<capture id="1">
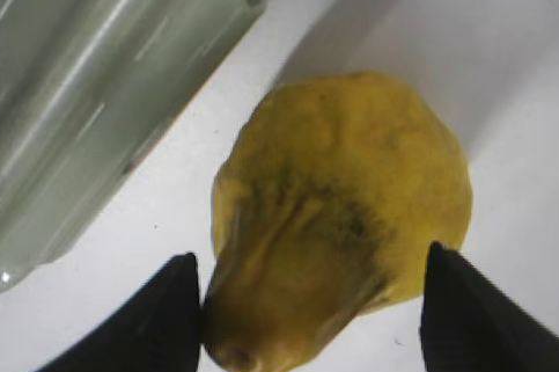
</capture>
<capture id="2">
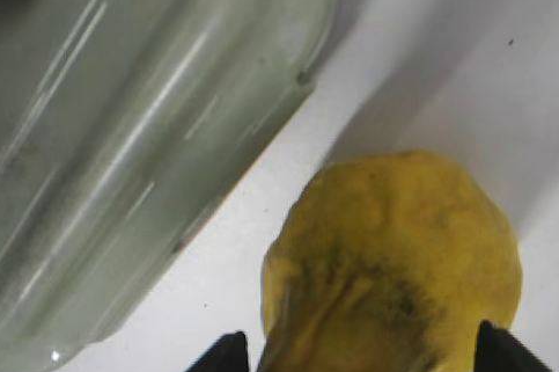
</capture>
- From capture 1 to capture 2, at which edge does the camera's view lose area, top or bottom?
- bottom
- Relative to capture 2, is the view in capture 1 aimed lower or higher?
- lower
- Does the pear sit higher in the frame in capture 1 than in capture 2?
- yes
